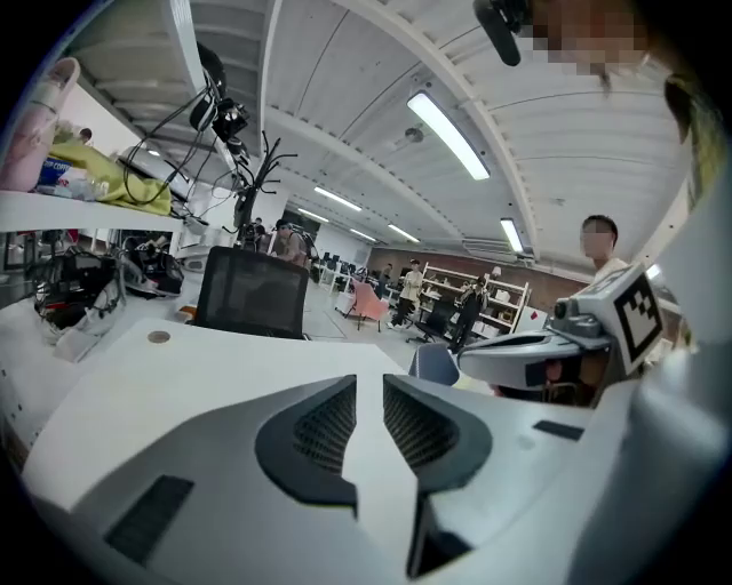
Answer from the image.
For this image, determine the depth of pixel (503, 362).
0.12 m
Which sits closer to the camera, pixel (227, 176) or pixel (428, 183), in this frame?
pixel (227, 176)
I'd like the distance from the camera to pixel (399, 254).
5.67 m
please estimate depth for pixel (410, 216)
4.35 m
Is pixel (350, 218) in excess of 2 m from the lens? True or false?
true
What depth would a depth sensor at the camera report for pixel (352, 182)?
3.49 m
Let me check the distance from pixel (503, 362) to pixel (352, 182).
4.25 m
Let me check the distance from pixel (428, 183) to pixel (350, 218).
2.94 m
